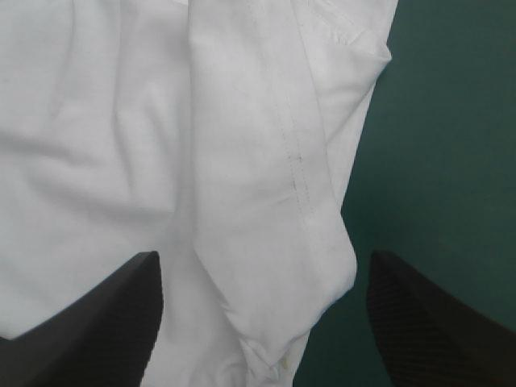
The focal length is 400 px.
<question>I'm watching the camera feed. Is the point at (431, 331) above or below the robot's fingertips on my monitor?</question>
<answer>Below.</answer>
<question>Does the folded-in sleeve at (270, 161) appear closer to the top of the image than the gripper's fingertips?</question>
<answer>Yes.</answer>
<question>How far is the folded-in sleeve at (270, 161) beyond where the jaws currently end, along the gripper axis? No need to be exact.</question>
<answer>Roughly 12 centimeters.</answer>
